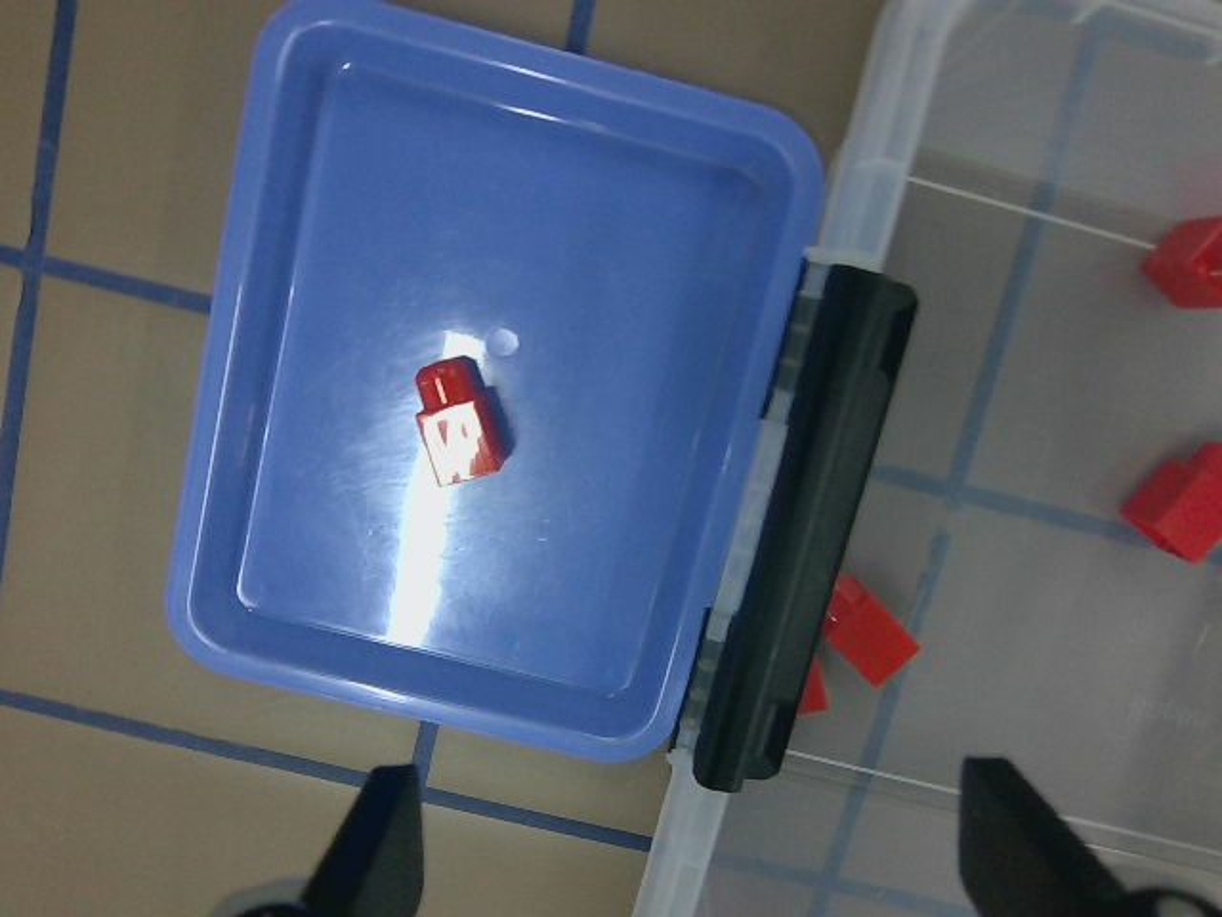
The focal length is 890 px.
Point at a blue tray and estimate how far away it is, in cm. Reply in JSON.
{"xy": [308, 230], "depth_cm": 43.1}
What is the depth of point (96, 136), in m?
0.423
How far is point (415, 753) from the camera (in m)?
0.484
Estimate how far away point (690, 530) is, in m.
0.451
